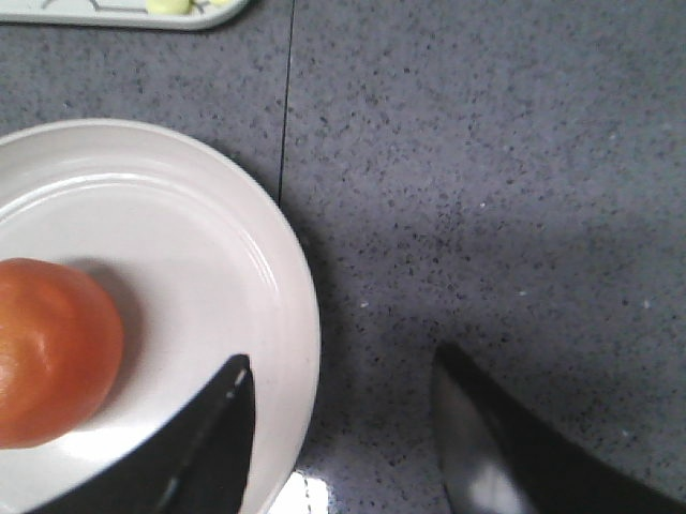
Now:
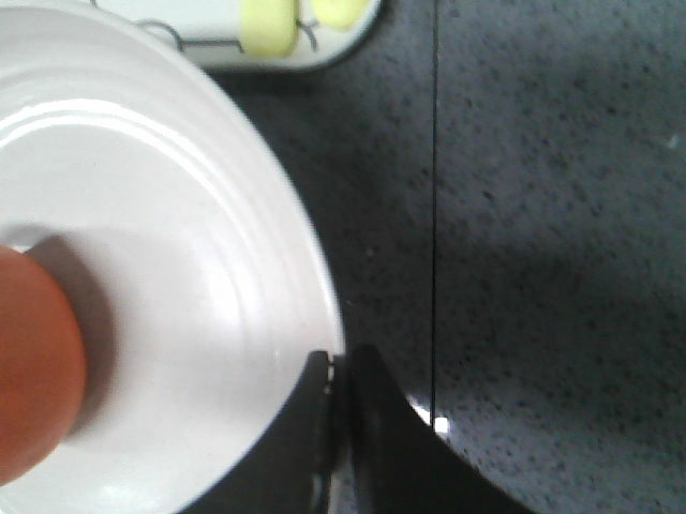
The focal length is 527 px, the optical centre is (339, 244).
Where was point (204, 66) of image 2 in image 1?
[115, 19]
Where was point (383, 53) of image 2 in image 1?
[254, 26]
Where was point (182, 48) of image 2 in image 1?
[98, 11]
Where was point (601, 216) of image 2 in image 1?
[399, 134]
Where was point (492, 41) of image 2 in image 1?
[330, 24]
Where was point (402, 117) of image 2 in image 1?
[265, 66]
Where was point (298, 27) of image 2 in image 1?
[192, 4]
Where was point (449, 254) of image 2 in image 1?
[293, 158]
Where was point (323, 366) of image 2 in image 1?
on the gripper
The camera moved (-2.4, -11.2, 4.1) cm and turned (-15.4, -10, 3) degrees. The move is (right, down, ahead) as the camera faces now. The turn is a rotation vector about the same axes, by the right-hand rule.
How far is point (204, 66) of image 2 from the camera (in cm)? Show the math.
Match in image 1: (115, 19)
Lens distortion: small
With the camera's turn undone = (115, 19) rotated by (15.4, 10, -3) degrees = (174, -141)
Shift in y = -141 − 66 = -207 px
Pixels from centre = -141 − 244 = -385 px
Depth = (focal length × move down − pixels from centre × move ahead) / shift = (527 × (-11.2) − (-385) × 4.1) / (-207) = (-5902.4 − (-1578.5)) / (-207) = -4323.9 / (-207) = 20.9 cm
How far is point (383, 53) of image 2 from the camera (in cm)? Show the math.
Match in image 1: (254, 26)
Lens distortion: small
With the camera's turn undone = (254, 26) rotated by (15.4, 10, -3) degrees = (324, -157)
Shift in y = -157 − 53 = -210 px
Pixels from centre = -157 − 244 = -401 px
Depth = (focal length × move down − pixels from centre × move ahead) / shift = (527 × (-11.2) − (-401) × 4.1) / (-210) = (-5902.4 − (-1644.1)) / (-210) = -4258.3 / (-210) = 20.3 cm
